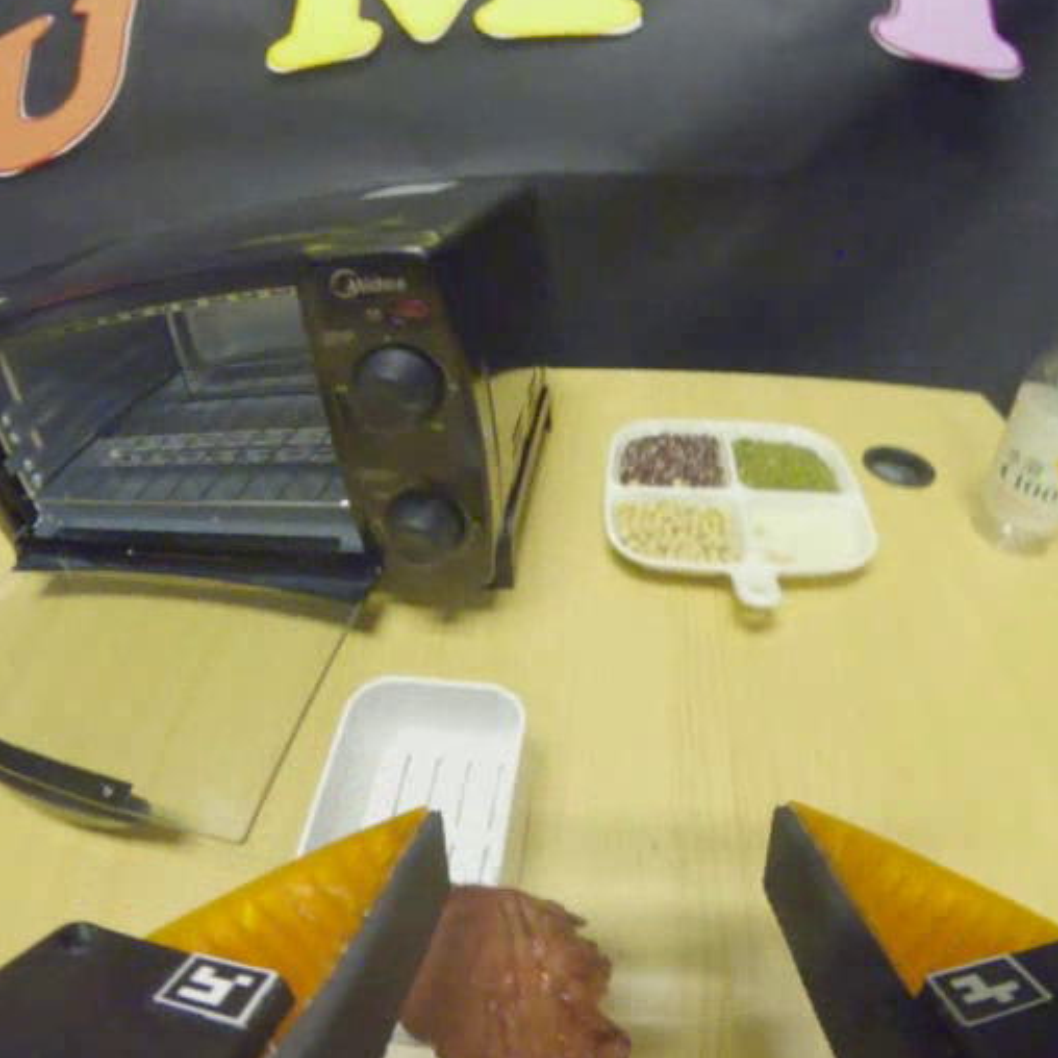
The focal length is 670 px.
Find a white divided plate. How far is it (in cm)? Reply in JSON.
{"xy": [819, 532], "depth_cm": 37.1}
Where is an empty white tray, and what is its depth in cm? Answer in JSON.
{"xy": [419, 769], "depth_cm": 25.3}
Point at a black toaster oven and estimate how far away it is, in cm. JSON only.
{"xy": [265, 425], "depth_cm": 40.6}
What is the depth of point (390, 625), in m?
0.330
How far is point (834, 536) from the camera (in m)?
0.368
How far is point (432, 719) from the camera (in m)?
0.256
